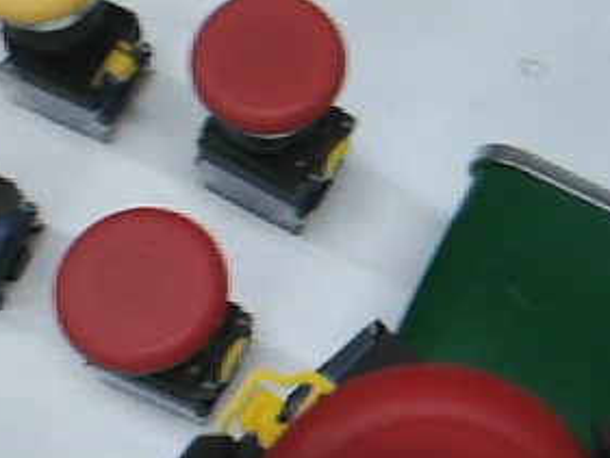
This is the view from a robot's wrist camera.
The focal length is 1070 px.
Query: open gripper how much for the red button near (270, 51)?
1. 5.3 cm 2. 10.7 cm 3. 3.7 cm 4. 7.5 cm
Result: 3
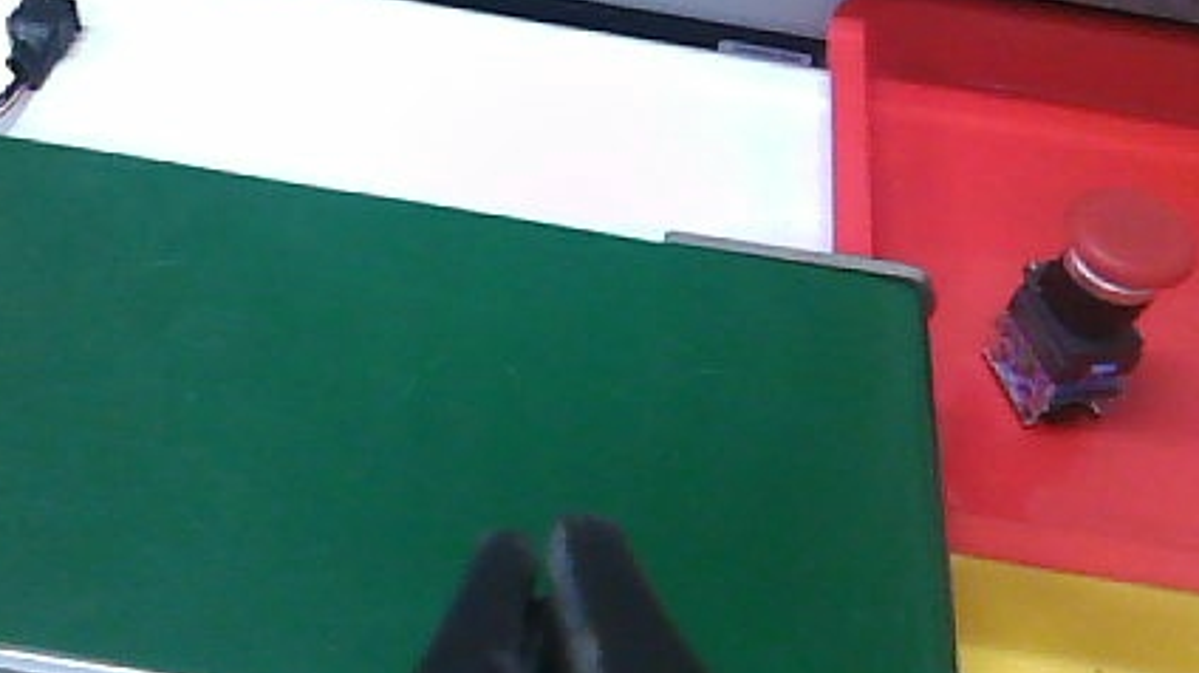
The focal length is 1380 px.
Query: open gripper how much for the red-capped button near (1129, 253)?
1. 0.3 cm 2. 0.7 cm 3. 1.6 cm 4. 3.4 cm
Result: 4
